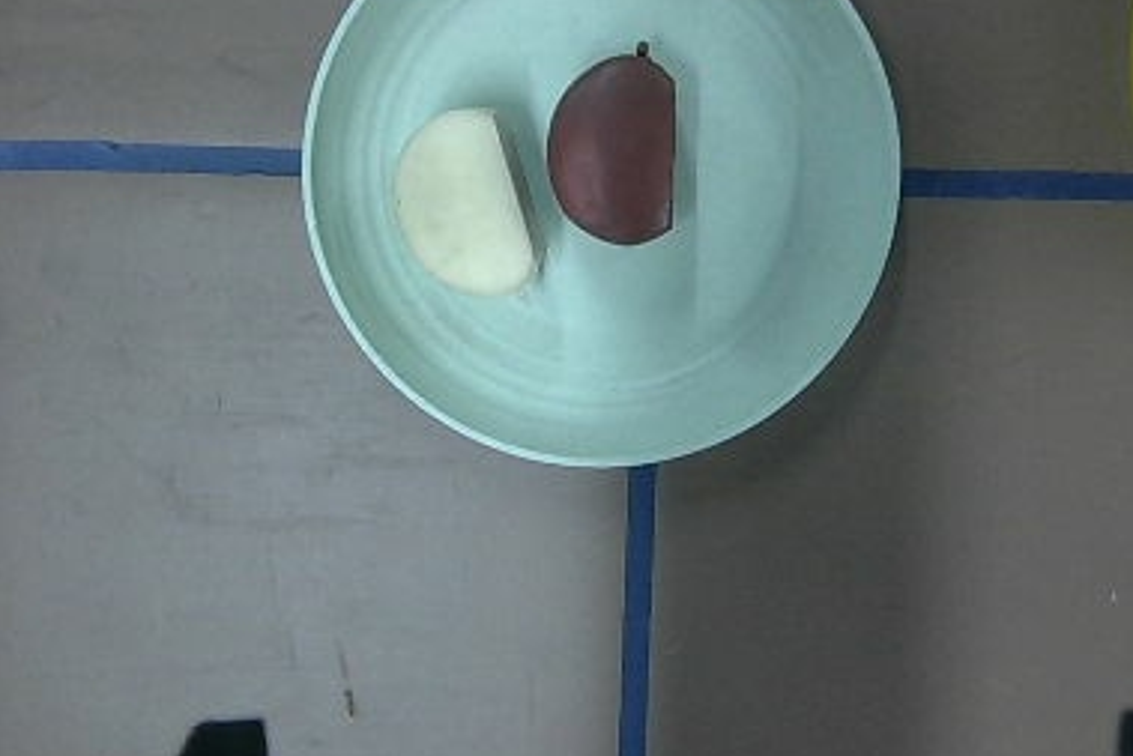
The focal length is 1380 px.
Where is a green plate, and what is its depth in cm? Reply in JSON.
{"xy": [638, 354], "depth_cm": 48.9}
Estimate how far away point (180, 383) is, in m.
0.49
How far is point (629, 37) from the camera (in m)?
0.48
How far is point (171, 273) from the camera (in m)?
0.49
